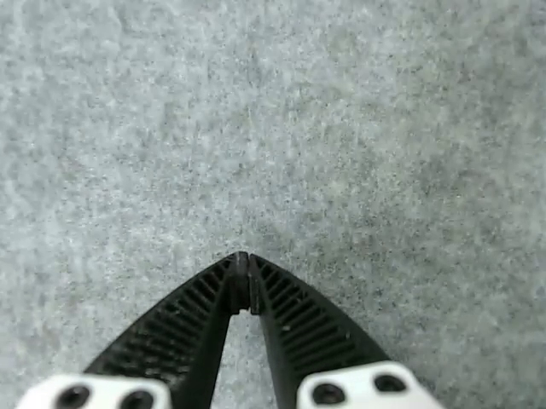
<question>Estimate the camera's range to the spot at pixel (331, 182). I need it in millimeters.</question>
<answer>134</answer>
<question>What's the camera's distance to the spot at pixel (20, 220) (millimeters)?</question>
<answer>146</answer>
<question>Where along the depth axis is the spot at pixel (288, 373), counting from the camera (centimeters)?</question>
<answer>8.1</answer>
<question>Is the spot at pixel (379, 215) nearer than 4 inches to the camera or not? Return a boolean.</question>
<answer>False</answer>
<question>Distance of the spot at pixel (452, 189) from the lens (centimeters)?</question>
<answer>13.0</answer>
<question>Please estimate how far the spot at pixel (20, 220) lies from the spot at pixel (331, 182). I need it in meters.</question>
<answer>0.116</answer>
